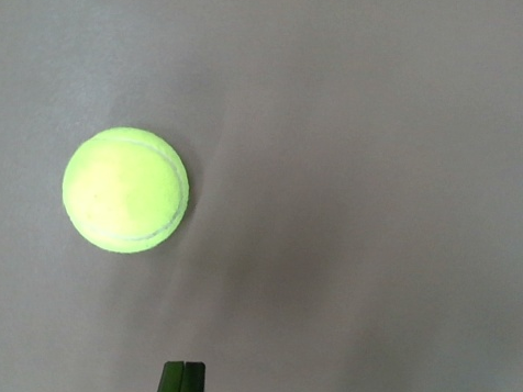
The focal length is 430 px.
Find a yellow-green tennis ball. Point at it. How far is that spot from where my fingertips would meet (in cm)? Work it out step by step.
Where the fingertips would meet: pixel (183, 386), depth ≈ 16.4 cm
Yellow-green tennis ball: pixel (124, 181), depth ≈ 19.8 cm
Forward = object depth - fingertip depth = 19.8 - 16.4 = 3.4 cm
Right of the fingertips ≈ -2.9 cm
Down from the fingertips ≈ -8.3 cm
Total distance = √(forward² + right² + down²) = √(3.4² + (-2.9)² + (-8.3)²) = 9.4 cm
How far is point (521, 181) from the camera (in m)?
0.274
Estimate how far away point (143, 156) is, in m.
0.203
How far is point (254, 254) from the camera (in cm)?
26.3
